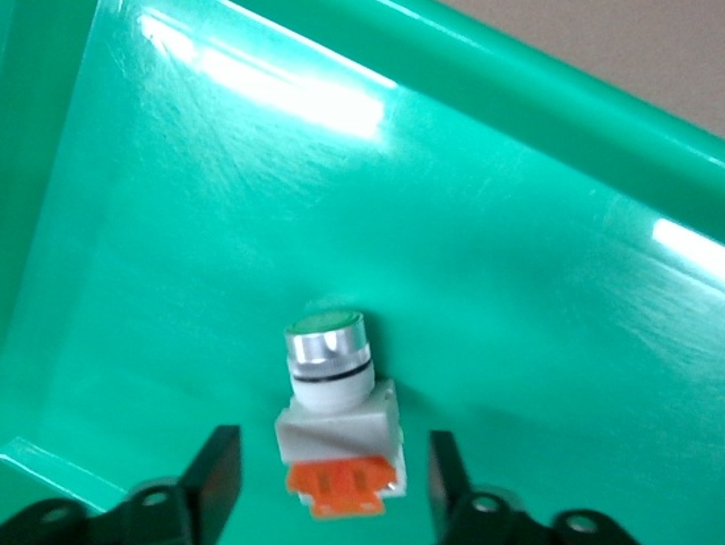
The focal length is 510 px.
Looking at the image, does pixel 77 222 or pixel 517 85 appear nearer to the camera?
pixel 517 85

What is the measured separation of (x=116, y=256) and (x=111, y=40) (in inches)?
2.97

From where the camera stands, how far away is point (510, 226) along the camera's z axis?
0.168 meters

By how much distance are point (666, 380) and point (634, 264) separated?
1.68 inches

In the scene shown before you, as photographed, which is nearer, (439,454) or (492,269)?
(439,454)

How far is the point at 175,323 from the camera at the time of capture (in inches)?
7.66

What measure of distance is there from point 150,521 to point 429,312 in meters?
0.107

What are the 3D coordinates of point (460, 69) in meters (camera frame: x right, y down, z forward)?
(0.027, -0.057, 0.143)

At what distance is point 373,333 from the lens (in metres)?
0.184

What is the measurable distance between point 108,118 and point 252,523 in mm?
167

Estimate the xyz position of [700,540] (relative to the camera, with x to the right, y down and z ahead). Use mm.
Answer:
(123, 97, 182)

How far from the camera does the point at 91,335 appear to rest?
0.201 meters

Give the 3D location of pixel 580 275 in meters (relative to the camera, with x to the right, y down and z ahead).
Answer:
(0.072, 0.001, 0.168)

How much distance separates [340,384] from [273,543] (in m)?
0.096

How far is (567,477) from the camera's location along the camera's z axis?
184mm

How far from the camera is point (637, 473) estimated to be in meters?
0.180

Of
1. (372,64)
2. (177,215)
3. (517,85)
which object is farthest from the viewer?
(177,215)

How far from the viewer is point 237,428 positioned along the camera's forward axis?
0.546 ft

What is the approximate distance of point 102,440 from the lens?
8.35 inches

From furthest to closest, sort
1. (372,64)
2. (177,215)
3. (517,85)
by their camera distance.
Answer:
(177,215), (372,64), (517,85)

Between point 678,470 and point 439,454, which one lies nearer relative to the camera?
point 439,454

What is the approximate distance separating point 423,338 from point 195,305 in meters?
0.086

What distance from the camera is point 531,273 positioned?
17.0cm
